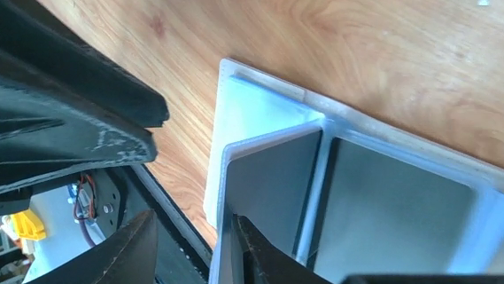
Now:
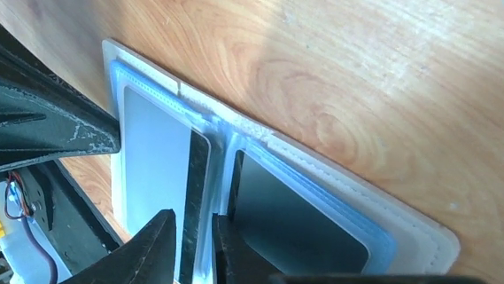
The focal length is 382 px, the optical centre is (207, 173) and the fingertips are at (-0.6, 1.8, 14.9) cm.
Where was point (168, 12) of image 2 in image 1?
[326, 43]
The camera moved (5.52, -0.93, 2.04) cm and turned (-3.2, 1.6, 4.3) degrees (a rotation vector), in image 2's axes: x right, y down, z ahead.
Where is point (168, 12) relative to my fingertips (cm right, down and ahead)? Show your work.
Match in image 1: (326, 43)
Lens distortion: small
Corrected for the turn = (326, 43) rotated by (3.2, -1.6, -4.3) degrees = (306, 12)
Shift in x = 306 - 168 = 138 px
Pixels from centre = 306 - 207 = 99 px
Depth = (focal length × move right - pixels from centre × move ahead) / shift = (382 × 5.52 - 99 × 2.04) / 138 = (2108.64 - 201.96) / 138 = 1906.68 / 138 = 13.8 cm
Right of the camera = (x - centre x) × depth / focal length = (168 - 207) × 13.8 / 382 = -1.4 cm
Down from the camera = (y - centre y) × depth / focal length = (12 - 173) × 13.8 / 382 = -5.8 cm
From the fingertips = (right, down, depth) - fingertips = (-1.4, -5.8, 13.8) - (-0.6, 1.8, 14.9) = (-0.8, -7.6, -1.1) cm
Would closing now pinch that exact spot? no
